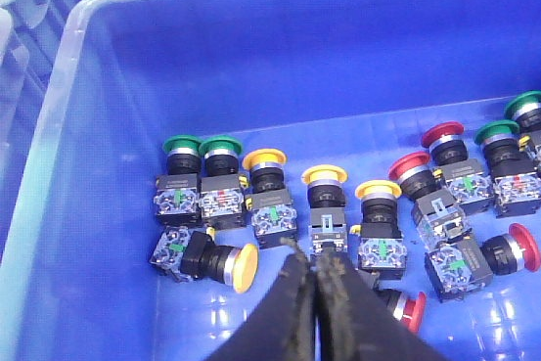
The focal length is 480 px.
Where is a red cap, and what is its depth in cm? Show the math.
Position in the image: (451, 128)
Edges: (422, 140), (462, 124)
Apparent size = sqrt((462 - 422)**2 + (140 - 124)**2) = 43 px
Actual size ~ 3.5 cm
Distance from the camera = focal length * actual size / apparent size = 480 * 3.5 / 43 = 39.1 cm
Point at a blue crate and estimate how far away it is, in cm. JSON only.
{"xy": [334, 69], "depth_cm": 40.8}
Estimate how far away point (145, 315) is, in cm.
35.2
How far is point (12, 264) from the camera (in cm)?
23.0
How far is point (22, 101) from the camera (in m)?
0.333
